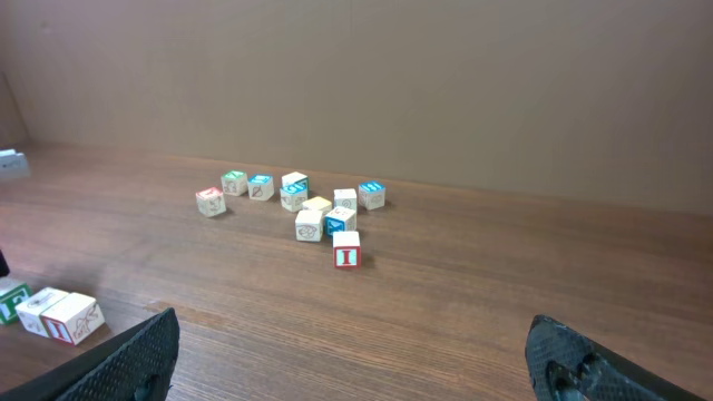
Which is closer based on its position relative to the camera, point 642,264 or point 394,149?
point 642,264

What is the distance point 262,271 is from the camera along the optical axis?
0.408m

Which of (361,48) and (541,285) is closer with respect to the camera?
(541,285)

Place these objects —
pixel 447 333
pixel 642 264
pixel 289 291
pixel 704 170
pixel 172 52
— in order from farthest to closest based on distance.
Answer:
pixel 172 52 > pixel 704 170 > pixel 642 264 > pixel 289 291 > pixel 447 333

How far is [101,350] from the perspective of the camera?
0.070 meters

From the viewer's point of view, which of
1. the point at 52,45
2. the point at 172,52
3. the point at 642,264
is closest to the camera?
the point at 642,264

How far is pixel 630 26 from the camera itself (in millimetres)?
454

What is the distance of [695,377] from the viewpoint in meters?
0.284

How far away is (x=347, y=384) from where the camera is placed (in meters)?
0.279

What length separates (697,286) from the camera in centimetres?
37.9

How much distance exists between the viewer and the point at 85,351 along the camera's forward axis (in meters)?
0.308

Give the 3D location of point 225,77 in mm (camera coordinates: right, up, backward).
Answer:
(-230, 220, -651)

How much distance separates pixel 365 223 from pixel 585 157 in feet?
1.132

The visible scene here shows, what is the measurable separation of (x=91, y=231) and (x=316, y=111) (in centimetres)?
38.0

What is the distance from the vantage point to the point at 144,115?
0.743 m

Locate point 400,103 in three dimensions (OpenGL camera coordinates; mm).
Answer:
(76, 155, -582)

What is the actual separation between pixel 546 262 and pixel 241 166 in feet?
1.788

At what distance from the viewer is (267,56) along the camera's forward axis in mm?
611

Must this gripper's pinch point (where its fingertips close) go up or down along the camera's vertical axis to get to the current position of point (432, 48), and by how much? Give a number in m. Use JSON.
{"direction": "up", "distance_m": 0.258}

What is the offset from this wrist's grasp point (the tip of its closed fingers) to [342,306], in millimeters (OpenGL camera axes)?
(-10, -71, -261)

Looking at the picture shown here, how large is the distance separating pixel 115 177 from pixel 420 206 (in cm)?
54.7

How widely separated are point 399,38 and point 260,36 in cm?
23.4

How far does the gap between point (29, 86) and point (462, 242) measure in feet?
3.200

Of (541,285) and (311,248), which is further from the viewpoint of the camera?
(311,248)

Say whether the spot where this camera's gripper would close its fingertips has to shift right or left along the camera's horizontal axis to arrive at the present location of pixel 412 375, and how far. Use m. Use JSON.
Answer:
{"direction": "right", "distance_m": 0.048}

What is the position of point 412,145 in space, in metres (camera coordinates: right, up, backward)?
(0.100, 0.090, -0.607)

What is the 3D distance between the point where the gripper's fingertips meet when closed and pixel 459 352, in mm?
248
